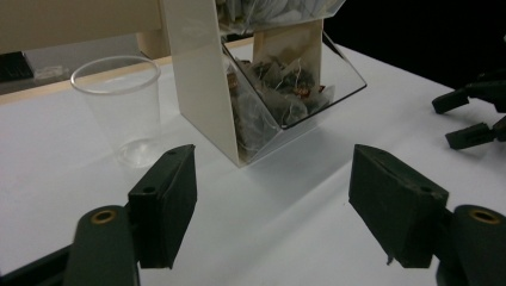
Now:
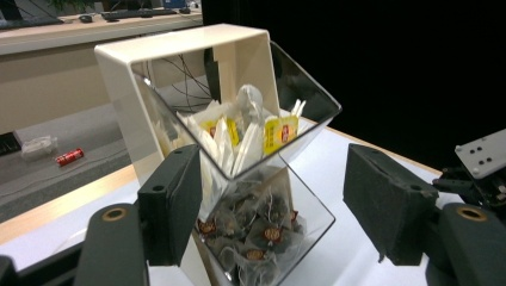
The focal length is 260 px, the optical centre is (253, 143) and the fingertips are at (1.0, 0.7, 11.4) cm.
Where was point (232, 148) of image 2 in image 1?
out of view
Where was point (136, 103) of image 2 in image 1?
out of view
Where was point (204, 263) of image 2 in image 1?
[234, 117]
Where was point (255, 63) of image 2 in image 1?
out of view
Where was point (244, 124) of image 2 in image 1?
out of view
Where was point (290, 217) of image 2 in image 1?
[317, 89]
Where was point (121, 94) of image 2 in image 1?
out of view
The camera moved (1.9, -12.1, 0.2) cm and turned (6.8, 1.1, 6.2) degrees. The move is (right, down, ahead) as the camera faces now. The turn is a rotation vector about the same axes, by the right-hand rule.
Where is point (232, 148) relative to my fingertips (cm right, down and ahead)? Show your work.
Same point in image 1: out of view, so can't triangulate
Depth by eye ≈ 18.5 cm
Right of the camera = (x − centre x) × depth / focal length = (232 − 253) × 18.5 / 260 = -1.5 cm
Down from the camera = (y − centre y) × depth / focal length = (148 − 143) × 18.5 / 260 = 0.4 cm
From the fingertips = (right, down, depth) − fingertips = (-1.5, 0.4, 18.5) − (1.0, 0.7, 11.4) = (-2.5, -0.3, 7.1) cm
Is that point where the fingertips would close? no
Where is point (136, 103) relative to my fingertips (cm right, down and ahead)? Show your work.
Same point in image 1: out of view, so can't triangulate
Depth by eye ≈ 18.1 cm
Right of the camera = (x − centre x) × depth / focal length = (136 − 253) × 18.1 / 260 = -8.1 cm
Down from the camera = (y − centre y) × depth / focal length = (103 − 143) × 18.1 / 260 = -2.8 cm
From the fingertips = (right, down, depth) − fingertips = (-8.1, -2.8, 18.1) − (1.0, 0.7, 11.4) = (-9.1, -3.5, 6.7) cm
Is that point where the fingertips would close? no
